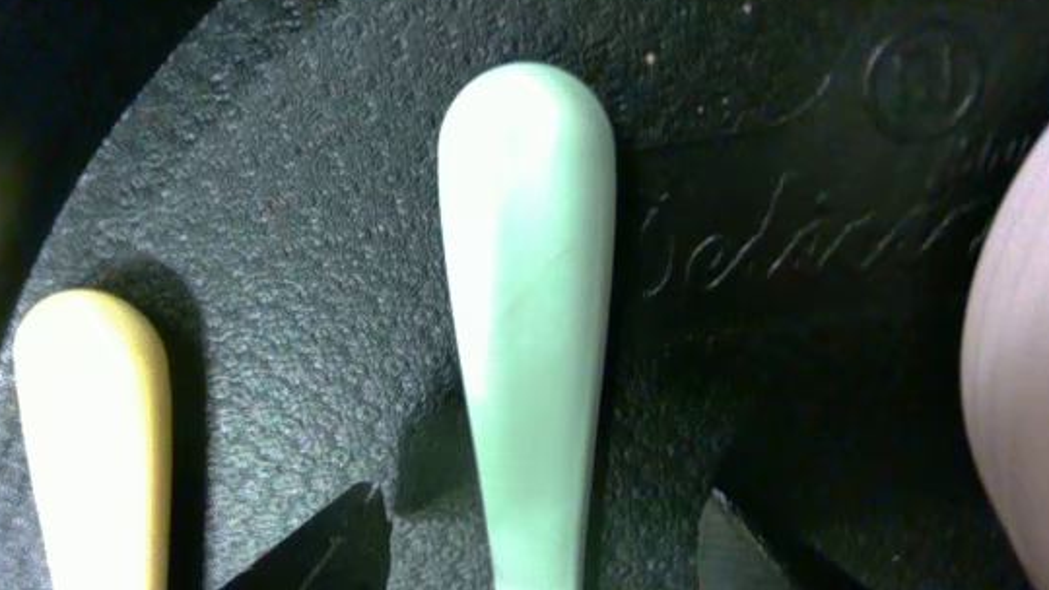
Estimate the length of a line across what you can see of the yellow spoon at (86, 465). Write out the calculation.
Physical size ≈ 2.2 cm
Edge pixels: (29, 472), (172, 456)
Apparent size = √((172 - 29)² + (472 - 456)²) = 144 px
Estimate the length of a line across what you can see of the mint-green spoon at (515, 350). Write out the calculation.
Physical size ≈ 2.1 cm
Edge pixels: (457, 350), (605, 350)
Apparent size = 605 - 457 = 148 px
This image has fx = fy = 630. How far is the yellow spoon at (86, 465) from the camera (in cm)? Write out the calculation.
Distance = focal length × physical size / apparent size = 630 × 2.2 / 144 = 9.6 cm
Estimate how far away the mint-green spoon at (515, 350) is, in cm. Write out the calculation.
Distance = focal length × physical size / apparent size = 630 × 2.1 / 148 = 8.9 cm
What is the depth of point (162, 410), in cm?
9.8
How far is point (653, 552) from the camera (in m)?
0.102
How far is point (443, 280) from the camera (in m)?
0.094
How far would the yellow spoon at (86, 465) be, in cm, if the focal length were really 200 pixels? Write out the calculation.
Distance = focal length × physical size / apparent size = 200 × 2.2 / 144 = 3.1 cm
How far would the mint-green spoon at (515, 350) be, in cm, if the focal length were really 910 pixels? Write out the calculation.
Distance = focal length × physical size / apparent size = 910 × 2.1 / 148 = 12.9 cm
